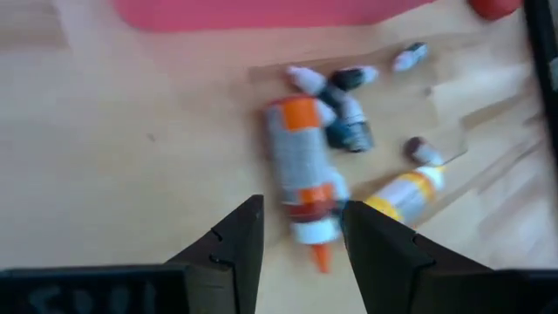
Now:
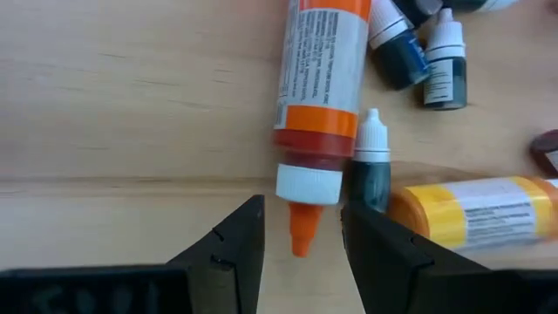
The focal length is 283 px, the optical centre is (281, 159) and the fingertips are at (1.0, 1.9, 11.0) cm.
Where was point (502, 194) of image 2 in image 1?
[403, 189]
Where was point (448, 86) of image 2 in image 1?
[362, 140]
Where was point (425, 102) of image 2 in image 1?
[351, 149]
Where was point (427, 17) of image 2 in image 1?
[341, 103]
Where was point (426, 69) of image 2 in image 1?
[350, 133]
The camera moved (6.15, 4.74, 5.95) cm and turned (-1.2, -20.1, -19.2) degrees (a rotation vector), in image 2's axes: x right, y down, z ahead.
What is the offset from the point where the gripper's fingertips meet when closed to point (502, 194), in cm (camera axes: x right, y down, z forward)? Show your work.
In image 1: (403, 189)
Lens distortion: small
Corrected for the turn = (403, 189) rotated by (1.2, 20.1, 19.2) degrees = (523, 257)
Parallax in y = 257 − 194 = 63 px
Pixels from centre = 257 − 159 = 98 px
Depth = (focal length × move down − pixels from centre × move ahead) ÷ parallax = (283 × 4.74 − 98 × 5.95) ÷ 63 = (1341.42 − 583.1) ÷ 63 = 758.32 ÷ 63 = 12.0 cm
Right of the camera = (x − centre x) × depth ÷ focal length = (502 − 281) × 12.0 ÷ 283 = 9.4 cm
Down from the camera = (y − centre y) × depth ÷ focal length = (194 − 159) × 12.0 ÷ 283 = 1.5 cm
Offset = (right, down, depth) − fingertips = (9.4, 1.5, 12.0) − (1.0, 1.9, 11.0) = (8.4, -0.4, 1.0) cm
Between the fingers? no
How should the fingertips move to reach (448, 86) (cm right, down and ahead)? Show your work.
In image 1: (362, 140)
Lens distortion: small
Corrected for the turn = (362, 140) rotated by (1.2, 20.1, 19.2) degrees = (489, 182)
Parallax in y = 182 − 86 = 96 px
Pixels from centre = 182 − 159 = 23 px
Depth = (focal length × move down − pixels from centre × move ahead) ÷ parallax = (283 × 4.74 − 23 × 5.95) ÷ 96 = (1341.42 − 136.85) ÷ 96 = 1204.57 ÷ 96 = 12.5 cm
Right of the camera = (x − centre x) × depth ÷ focal length = (448 − 281) × 12.5 ÷ 283 = 7.4 cm
Down from the camera = (y − centre y) × depth ÷ focal length = (86 − 159) × 12.5 ÷ 283 = -3.2 cm
Offset = (right, down, depth) − fingertips = (7.4, -3.2, 12.5) − (1.0, 1.9, 11.0) = (6.4, -5.1, 1.5) cm
Between the fingers? no
